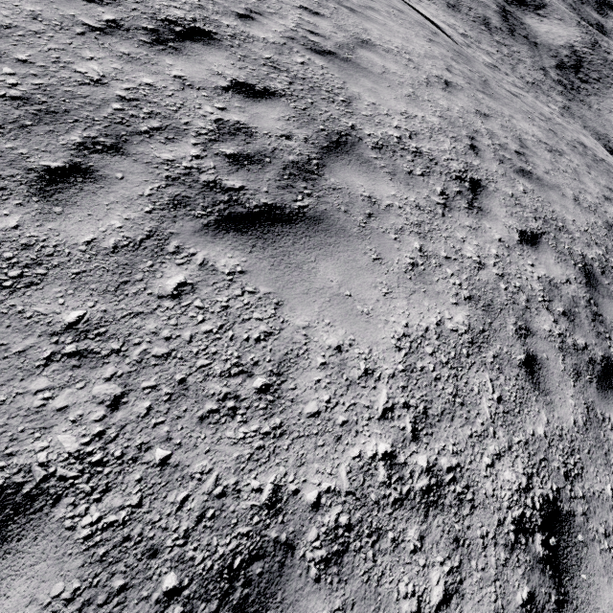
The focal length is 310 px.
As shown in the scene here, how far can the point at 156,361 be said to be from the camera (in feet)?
5.68

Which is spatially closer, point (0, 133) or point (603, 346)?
point (0, 133)

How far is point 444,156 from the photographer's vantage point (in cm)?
456

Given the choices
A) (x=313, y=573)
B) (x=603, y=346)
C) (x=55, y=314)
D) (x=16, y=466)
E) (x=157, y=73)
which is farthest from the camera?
(x=603, y=346)

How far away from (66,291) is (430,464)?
2.47m

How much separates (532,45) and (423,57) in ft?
231

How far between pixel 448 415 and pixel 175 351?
1957 millimetres

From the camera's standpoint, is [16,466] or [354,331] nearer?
[16,466]

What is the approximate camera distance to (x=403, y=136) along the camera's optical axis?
4.37m

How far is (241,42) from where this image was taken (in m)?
3.92

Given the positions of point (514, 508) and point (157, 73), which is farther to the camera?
point (157, 73)

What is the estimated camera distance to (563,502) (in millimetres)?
2260

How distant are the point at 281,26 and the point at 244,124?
3.02 m

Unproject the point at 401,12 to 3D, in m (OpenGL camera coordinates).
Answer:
(3.22, 9.92, -10.36)

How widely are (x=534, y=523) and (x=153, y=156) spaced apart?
3.87m

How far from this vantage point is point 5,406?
4.61 ft

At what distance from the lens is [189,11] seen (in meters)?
3.83

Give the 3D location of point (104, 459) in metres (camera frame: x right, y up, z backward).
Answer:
(-0.95, -0.72, -1.44)

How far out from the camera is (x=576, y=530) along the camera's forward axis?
218cm

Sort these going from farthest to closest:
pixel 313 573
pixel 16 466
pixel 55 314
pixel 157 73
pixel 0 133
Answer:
pixel 157 73, pixel 0 133, pixel 55 314, pixel 313 573, pixel 16 466

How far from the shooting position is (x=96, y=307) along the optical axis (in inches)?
69.0

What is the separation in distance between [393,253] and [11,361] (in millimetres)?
2836

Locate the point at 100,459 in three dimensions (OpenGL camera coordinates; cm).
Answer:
(-97, -71, -143)
